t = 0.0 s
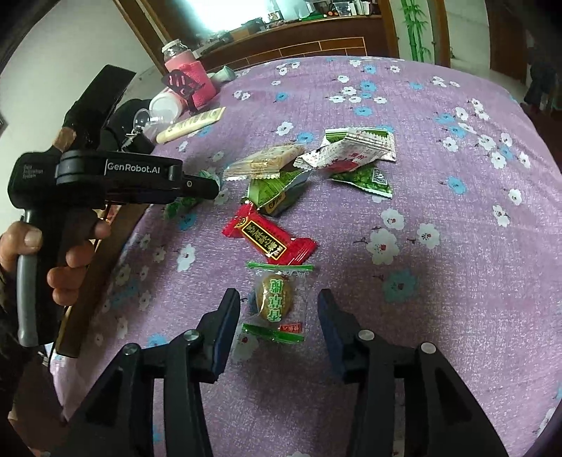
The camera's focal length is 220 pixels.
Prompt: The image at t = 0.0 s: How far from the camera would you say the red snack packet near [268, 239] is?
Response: roughly 14.1 cm

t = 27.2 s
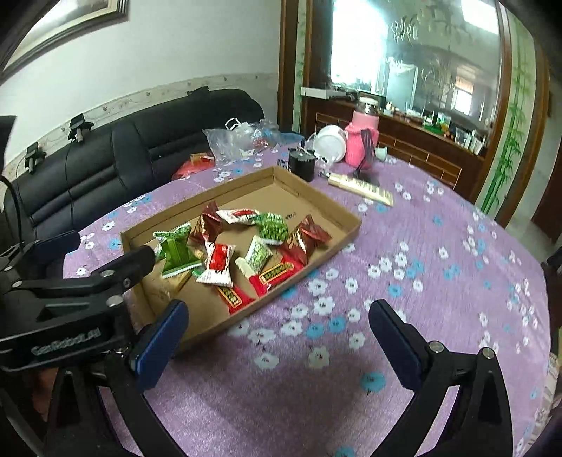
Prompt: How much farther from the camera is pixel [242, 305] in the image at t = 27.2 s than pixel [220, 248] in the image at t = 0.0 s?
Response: 4.2 cm

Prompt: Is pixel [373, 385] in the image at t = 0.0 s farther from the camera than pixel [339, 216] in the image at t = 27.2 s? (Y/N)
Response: N

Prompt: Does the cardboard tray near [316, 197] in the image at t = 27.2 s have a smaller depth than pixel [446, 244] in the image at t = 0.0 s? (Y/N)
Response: N

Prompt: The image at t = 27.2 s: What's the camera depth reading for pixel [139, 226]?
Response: roughly 27.3 cm

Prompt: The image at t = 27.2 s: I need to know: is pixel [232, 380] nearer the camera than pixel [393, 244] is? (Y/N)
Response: Y

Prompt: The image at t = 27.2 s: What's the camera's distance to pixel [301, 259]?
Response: roughly 26.2 cm

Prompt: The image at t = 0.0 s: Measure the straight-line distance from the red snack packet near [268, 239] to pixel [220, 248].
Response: roughly 5.2 cm

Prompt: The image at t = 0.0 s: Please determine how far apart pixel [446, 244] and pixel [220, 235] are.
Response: roughly 17.4 cm

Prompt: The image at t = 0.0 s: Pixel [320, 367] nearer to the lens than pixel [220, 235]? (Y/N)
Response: Y

